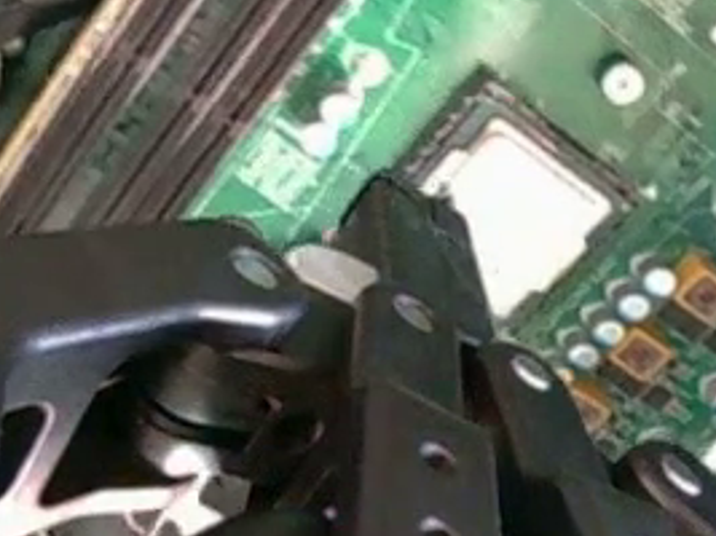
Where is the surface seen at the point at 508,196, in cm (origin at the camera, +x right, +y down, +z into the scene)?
(2.8, -1.3, 20.4)

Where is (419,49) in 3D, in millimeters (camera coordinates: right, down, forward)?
(11, -40, 197)

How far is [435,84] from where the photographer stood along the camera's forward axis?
20.0 centimetres

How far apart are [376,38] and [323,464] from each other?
11.5 centimetres

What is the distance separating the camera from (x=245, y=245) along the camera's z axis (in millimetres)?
115

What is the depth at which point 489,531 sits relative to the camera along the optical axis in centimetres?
8.5

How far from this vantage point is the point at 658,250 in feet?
0.715

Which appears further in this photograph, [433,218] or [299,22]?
[299,22]

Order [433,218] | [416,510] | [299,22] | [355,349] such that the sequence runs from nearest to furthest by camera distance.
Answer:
[416,510] → [355,349] → [433,218] → [299,22]

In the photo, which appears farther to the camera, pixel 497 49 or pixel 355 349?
pixel 497 49

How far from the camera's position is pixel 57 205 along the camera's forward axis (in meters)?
0.203

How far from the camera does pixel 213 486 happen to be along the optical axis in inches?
4.41

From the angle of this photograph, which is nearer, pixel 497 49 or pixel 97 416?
pixel 97 416

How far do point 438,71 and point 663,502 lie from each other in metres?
0.106

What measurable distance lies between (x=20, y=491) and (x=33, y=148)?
0.369ft

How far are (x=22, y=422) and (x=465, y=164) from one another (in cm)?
12.1

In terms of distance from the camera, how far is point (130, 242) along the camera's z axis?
0.105 meters

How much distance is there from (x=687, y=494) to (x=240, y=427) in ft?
0.163

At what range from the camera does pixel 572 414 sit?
12.2cm

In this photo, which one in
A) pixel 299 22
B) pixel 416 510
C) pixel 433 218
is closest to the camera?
pixel 416 510

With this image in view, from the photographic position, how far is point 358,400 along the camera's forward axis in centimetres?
9.5

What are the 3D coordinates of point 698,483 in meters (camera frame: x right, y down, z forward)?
(0.038, 0.024, 0.120)

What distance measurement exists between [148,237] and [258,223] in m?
0.105
